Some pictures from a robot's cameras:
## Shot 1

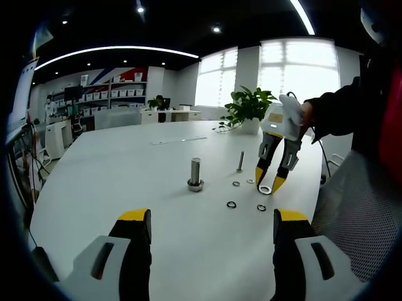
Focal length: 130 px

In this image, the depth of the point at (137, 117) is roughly 1052mm.
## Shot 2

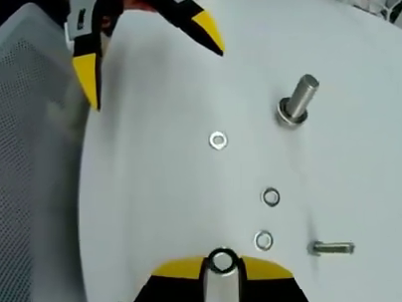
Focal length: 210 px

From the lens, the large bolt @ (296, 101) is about 189mm away.
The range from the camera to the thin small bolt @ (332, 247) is 133mm.
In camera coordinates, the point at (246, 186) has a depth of 196mm.
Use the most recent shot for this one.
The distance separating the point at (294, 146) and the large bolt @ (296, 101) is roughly 51mm.
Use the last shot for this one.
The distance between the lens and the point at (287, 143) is 215mm.
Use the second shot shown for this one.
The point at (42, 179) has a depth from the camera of 189mm.
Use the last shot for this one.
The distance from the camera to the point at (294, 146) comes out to 213mm.
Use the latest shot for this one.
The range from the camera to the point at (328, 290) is 147mm.
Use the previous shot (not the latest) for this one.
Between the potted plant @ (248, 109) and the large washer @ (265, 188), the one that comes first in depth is the large washer.
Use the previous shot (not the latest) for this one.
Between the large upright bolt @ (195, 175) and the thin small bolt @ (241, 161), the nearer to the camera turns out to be the large upright bolt.
